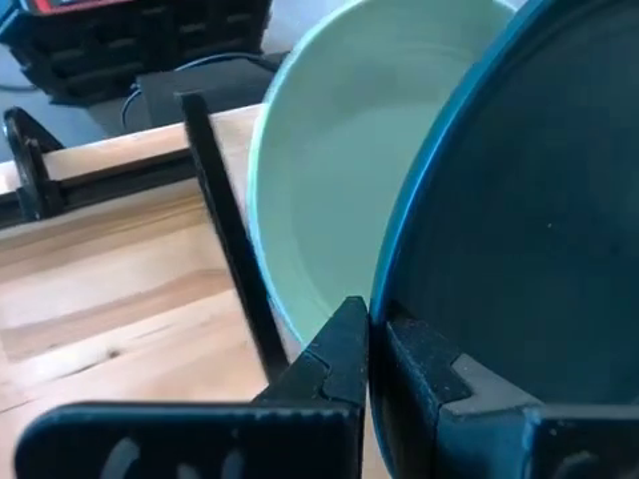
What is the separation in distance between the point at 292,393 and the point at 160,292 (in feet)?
1.00

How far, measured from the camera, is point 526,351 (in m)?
0.14

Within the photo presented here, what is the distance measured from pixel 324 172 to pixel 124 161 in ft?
0.69

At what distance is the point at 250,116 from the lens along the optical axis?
221 mm

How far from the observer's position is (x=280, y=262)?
0.17 m

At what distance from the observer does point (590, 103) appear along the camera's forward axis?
11.6cm

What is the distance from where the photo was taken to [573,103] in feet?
0.38

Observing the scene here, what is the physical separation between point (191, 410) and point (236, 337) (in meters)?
0.33

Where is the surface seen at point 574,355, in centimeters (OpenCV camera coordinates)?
(8.6, 4.0, 14.2)

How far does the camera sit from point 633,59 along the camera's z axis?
0.377 ft

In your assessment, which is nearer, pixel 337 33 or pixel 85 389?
pixel 337 33

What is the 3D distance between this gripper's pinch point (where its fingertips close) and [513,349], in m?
0.06

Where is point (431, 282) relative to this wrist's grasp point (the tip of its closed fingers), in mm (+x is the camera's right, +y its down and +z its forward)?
(17, -8, 9)

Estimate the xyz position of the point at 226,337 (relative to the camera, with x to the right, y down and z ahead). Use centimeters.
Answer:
(-7.4, 7.9, 35.0)

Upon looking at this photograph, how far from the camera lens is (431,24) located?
188 millimetres

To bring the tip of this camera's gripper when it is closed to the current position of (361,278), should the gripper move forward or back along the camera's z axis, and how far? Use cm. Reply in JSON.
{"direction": "forward", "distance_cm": 8.1}

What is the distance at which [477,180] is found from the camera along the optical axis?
114 mm

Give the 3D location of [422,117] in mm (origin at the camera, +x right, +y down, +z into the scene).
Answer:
(50, -59, 206)

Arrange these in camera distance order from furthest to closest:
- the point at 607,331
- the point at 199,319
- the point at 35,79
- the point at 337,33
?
the point at 35,79 > the point at 199,319 > the point at 337,33 > the point at 607,331

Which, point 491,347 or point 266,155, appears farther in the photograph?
point 266,155

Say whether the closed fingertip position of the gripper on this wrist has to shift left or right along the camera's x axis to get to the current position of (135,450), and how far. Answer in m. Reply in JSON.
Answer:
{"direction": "left", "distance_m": 0.030}

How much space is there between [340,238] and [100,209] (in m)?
0.23

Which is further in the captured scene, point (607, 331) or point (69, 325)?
point (69, 325)

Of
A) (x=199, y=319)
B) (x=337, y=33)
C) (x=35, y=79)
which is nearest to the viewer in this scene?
(x=337, y=33)

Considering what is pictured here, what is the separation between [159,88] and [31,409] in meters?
0.54

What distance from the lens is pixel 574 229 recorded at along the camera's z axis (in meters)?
0.13

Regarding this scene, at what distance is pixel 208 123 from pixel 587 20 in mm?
139
